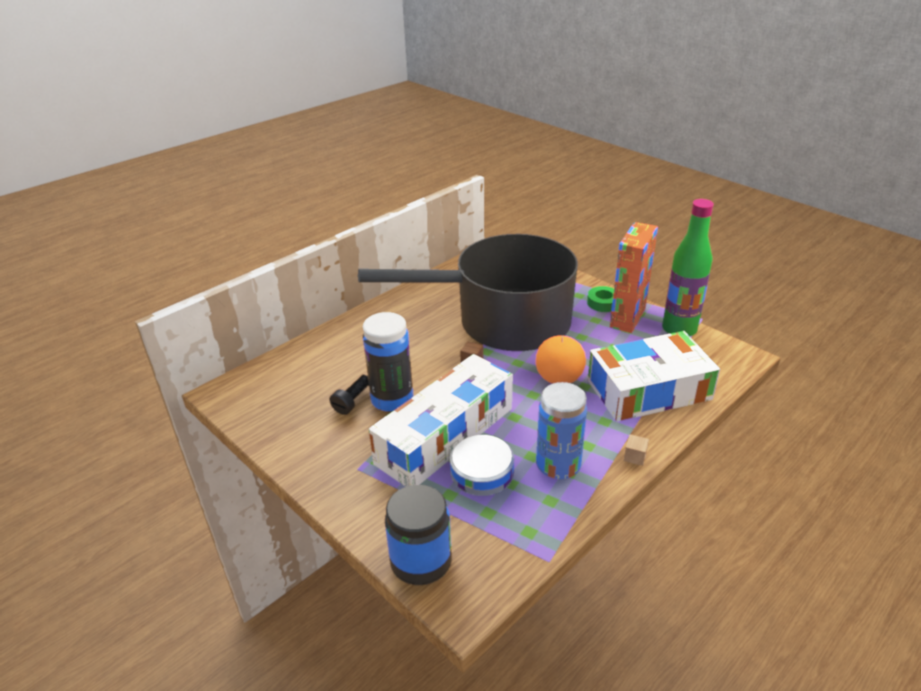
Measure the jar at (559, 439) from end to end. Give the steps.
Real size ≈ 13.1 cm
Edges: (557, 478), (564, 382)
Apparent size = √((564 - 557)² + (478 - 382)²) = 96 px
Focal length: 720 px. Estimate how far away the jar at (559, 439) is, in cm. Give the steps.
Depth = focal length × real size / apparent size = 720 × 13.1 / 96 = 98.2 cm
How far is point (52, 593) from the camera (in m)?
1.611
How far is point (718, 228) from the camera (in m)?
2.936
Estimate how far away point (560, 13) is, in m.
3.608
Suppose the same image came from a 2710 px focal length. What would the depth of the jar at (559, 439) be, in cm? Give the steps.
Depth = focal length × real size / apparent size = 2710 × 13.1 / 96 = 369.8 cm
